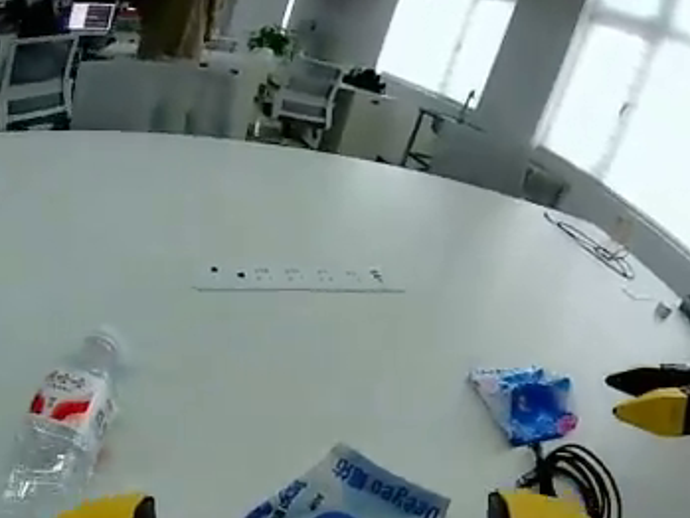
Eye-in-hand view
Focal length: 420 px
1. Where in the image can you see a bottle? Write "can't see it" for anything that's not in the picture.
(60,430)
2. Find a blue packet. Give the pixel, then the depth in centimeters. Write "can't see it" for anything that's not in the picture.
(528,402), 43 cm
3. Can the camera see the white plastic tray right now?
No
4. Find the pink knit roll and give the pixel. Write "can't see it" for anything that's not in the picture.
can't see it
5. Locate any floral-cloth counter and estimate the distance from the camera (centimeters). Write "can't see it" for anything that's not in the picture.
can't see it
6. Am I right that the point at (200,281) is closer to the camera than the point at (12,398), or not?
No
